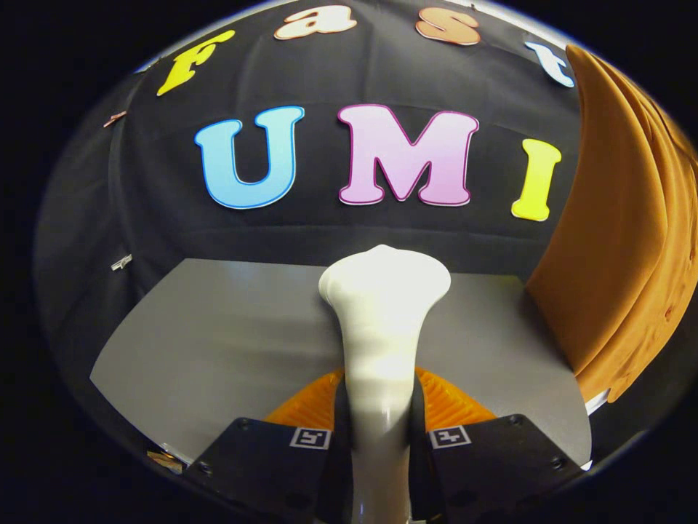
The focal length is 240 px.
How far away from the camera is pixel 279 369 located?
6.61 inches

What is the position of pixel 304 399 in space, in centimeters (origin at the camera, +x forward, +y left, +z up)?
(10.3, 2.6, -8.1)

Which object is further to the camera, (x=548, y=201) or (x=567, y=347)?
(x=548, y=201)

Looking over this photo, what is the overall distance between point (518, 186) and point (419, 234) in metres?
0.374

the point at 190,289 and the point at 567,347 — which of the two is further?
the point at 190,289

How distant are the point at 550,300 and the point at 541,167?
659 mm

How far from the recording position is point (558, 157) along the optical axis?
481 millimetres

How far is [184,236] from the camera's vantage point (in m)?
0.691

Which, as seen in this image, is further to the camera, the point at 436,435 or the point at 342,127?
the point at 342,127

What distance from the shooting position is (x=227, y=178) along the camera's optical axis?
590 mm

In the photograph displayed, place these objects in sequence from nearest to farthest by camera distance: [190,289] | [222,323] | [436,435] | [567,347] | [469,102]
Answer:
1. [436,435]
2. [567,347]
3. [222,323]
4. [190,289]
5. [469,102]

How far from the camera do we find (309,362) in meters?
0.173

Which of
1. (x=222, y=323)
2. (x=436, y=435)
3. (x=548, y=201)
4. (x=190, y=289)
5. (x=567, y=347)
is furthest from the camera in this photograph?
(x=548, y=201)

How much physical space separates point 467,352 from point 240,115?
2.476ft

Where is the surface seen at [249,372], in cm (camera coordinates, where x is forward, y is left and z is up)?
(16.5, 8.6, -10.2)

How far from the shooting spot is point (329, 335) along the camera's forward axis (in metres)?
0.197

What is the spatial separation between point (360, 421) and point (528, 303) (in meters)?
0.228

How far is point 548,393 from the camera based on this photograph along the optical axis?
111 millimetres

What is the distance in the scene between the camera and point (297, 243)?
70.8 cm

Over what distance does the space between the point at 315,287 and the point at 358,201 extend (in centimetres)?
43.7

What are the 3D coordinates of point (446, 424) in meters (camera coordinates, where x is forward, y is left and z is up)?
(0.071, -0.038, -0.078)

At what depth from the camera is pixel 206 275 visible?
0.973 ft

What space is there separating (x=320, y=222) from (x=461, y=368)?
1.924ft
